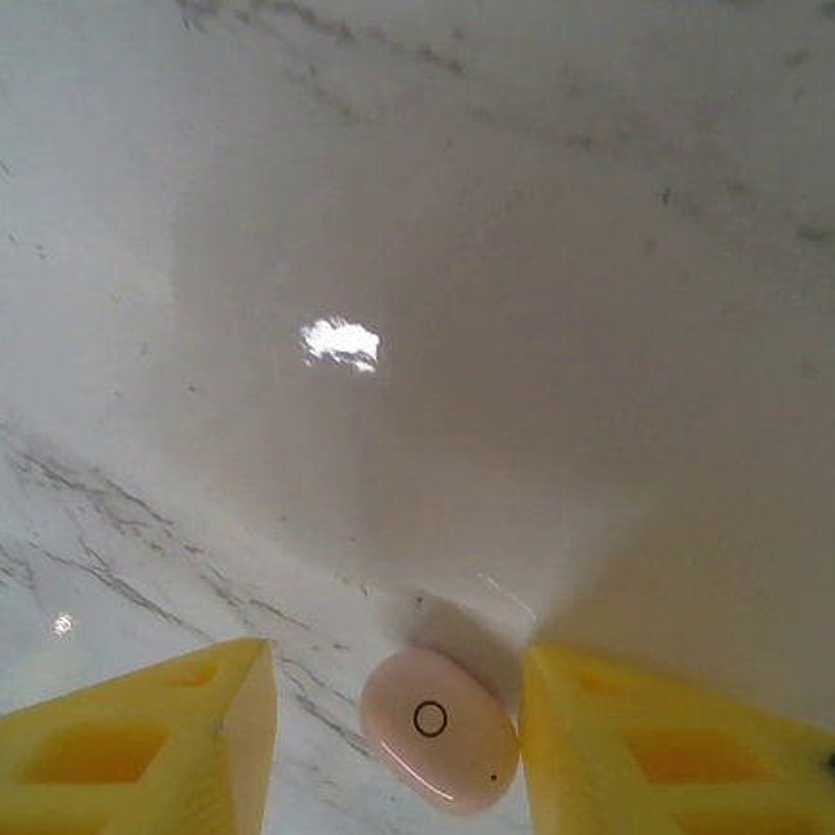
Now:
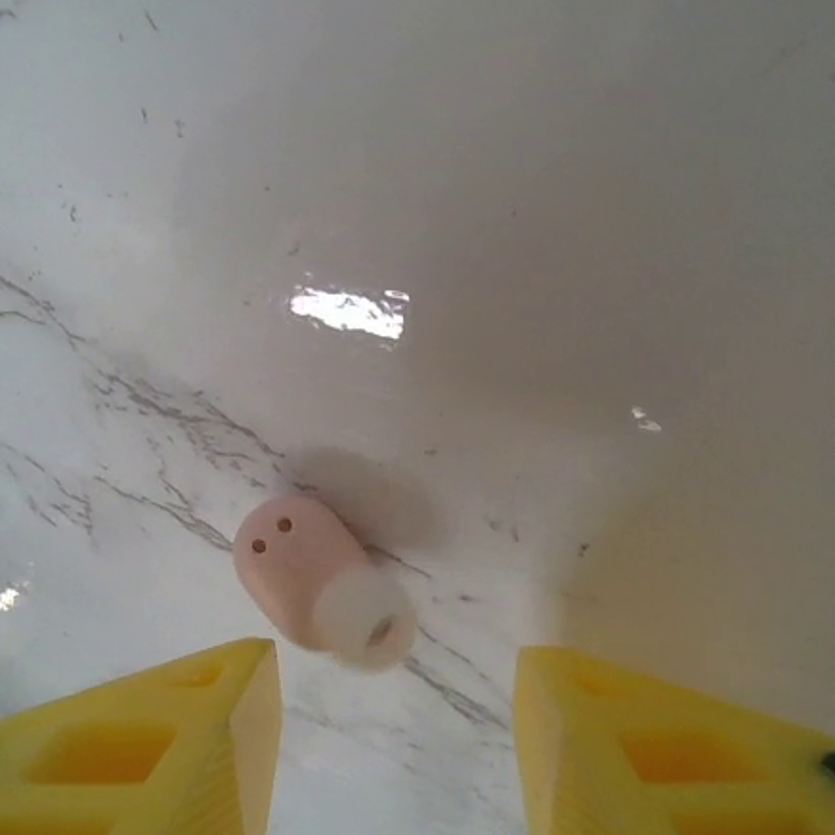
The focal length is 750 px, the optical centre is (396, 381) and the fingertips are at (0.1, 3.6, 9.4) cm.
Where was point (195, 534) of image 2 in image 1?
[116, 592]
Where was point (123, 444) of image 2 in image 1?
[46, 514]
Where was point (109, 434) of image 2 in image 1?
[34, 506]
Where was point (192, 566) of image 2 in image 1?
[119, 621]
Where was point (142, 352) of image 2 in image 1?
[47, 435]
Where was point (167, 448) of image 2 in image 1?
[80, 517]
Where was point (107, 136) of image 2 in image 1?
out of view
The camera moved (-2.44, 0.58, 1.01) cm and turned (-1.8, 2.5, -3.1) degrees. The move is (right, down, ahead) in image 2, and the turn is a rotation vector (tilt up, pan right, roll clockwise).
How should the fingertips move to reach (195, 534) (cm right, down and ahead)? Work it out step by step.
Same point in image 1: (116, 592)
Lens distortion: small
Without the rotation = (116, 592) rotated by (1.8, -2.5, 3.1) degrees = (70, 554)
Shift in x = 70 − 195 = -125 px
Pixels from centre = 70 − 396 = -326 px
Depth = (focal length × move right − pixels from centre × move ahead) / shift = (750 × (-2.44) − (-326) × 1.01) / (-125) = (-1830 − (-329.26)) / (-125) = -1500.74 / (-125) = 12.0 cm
Right of the camera = (x − centre x) × depth / focal length = (195 − 396) × 12.0 / 750 = -3.2 cm
Down from the camera = (y − centre y) × depth / focal length = (534 − 381) × 12.0 / 750 = 2.4 cm
Offset = (right, down, depth) − fingertips = (-3.2, 2.4, 12.0) − (0.1, 3.6, 9.4) = (-3.3, -1.2, 2.6) cm
Would closing now pinch that exact spot? no
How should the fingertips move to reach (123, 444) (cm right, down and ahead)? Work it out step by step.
Same point in image 1: (46, 514)
Lens distortion: small
Without the rotation = (46, 514) rotated by (1.8, -2.5, 3.1) degrees = (1, 472)
Shift in x = 1 − 123 = -122 px
Pixels from centre = 1 − 396 = -395 px
Depth = (focal length × move right − pixels from centre × move ahead) / shift = (750 × (-2.44) − (-395) × 1.01) / (-122) = (-1830 − (-398.95)) / (-122) = -1431.05 / (-122) = 11.7 cm
Right of the camera = (x − centre x) × depth / focal length = (123 − 396) × 11.7 / 750 = -4.3 cm
Down from the camera = (y − centre y) × depth / focal length = (444 − 381) × 11.7 / 750 = 1.0 cm
Offset = (right, down, depth) − fingertips = (-4.3, 1.0, 11.7) − (0.1, 3.6, 9.4) = (-4.4, -2.6, 2.3) cm
Would closing now pinch that exact spot? no
